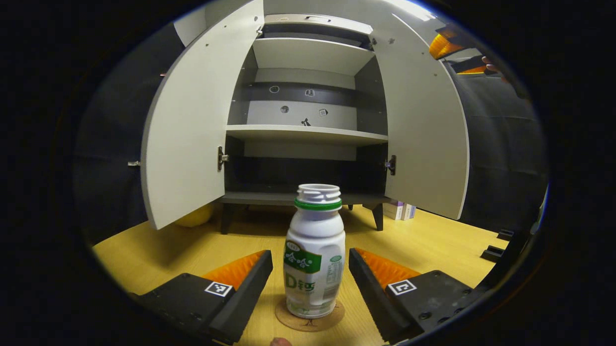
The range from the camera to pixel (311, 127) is 40.1 cm.
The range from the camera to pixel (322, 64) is 60.8 cm.
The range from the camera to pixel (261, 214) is 61.2 cm.
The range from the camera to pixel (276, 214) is 61.9 cm.
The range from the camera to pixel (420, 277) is 6.2 cm.
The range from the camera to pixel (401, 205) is 55.5 cm.
